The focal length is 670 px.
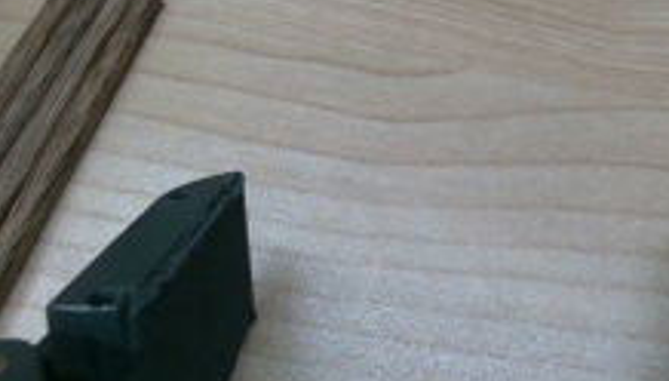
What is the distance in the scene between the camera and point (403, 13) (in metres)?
0.13

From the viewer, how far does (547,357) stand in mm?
98

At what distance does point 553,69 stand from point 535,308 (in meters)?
0.05

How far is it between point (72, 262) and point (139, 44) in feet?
0.14

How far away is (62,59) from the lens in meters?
0.13

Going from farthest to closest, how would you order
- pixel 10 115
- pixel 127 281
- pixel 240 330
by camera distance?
pixel 10 115, pixel 240 330, pixel 127 281

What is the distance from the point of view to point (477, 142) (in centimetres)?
11.5

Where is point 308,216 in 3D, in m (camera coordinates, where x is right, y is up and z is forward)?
(-0.004, -0.004, 0.113)

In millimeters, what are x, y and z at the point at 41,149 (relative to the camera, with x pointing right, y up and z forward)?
(-49, 7, 121)

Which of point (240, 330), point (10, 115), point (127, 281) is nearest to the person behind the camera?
point (127, 281)

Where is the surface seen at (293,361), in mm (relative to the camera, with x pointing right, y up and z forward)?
(-6, -26, 103)

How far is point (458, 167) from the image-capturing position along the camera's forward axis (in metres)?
0.11

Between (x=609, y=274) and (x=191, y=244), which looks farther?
(x=609, y=274)

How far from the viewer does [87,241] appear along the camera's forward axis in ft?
0.38

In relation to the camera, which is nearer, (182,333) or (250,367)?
(182,333)

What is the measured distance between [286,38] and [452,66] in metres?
0.03

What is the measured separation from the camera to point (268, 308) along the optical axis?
0.352 feet

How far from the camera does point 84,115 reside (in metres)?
0.12

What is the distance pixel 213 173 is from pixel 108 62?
1.20 inches

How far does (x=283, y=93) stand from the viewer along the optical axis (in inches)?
4.91

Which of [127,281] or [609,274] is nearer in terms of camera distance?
[127,281]

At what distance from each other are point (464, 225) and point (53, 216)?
6.9cm
